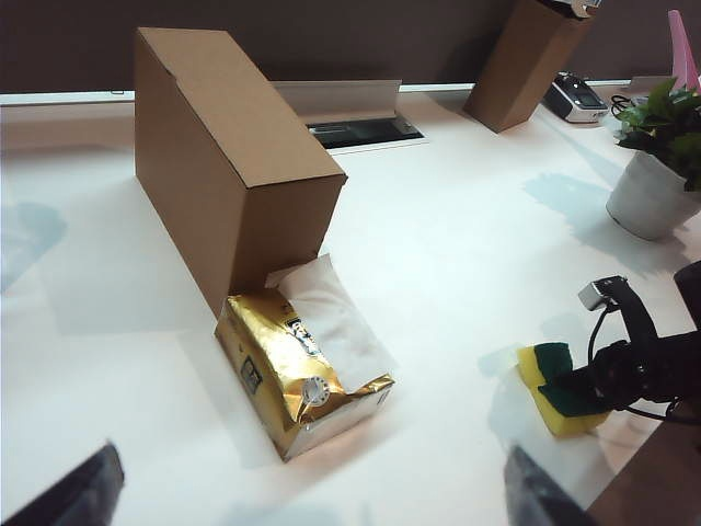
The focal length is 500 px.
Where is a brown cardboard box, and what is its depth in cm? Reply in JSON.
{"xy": [242, 185], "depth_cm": 36.0}
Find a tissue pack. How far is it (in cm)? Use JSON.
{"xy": [302, 404], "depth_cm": 38.2}
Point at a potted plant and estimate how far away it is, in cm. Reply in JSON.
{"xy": [655, 196], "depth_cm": 84.0}
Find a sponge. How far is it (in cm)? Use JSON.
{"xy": [567, 415], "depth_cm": 51.5}
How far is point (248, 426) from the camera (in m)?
0.415
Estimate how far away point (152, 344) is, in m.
0.438
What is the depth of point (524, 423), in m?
0.518
